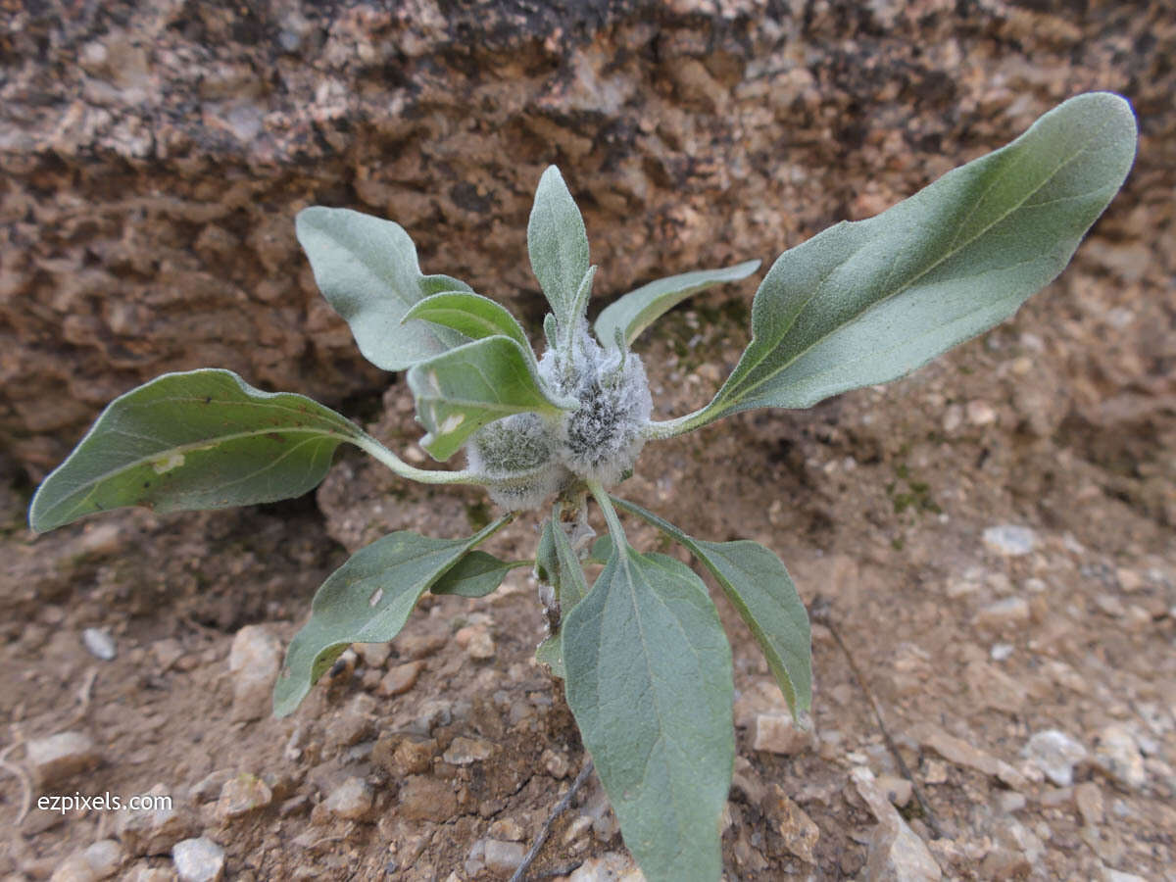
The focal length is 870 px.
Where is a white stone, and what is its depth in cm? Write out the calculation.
Pixel: (253, 670)
Edge pixels: (249, 718), (258, 624)
Apparent size = √((258 - 249)² + (718 - 624)²) = 94 px
Actual size ≈ 1.5 cm
Distance = focal length · actual size / apparent size = 870 · 1.5 / 94 = 13.9 cm
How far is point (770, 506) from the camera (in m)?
0.173
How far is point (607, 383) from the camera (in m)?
0.117
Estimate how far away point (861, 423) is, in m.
0.172
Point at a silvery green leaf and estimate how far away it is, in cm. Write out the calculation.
Pixel: (928, 265)
Edge pixels: (674, 427), (1133, 130)
Apparent size = √((1133 - 674)² + (427 - 130)²) = 547 px
Actual size ≈ 6.5 cm
Distance = focal length · actual size / apparent size = 870 · 6.5 / 547 = 10.3 cm
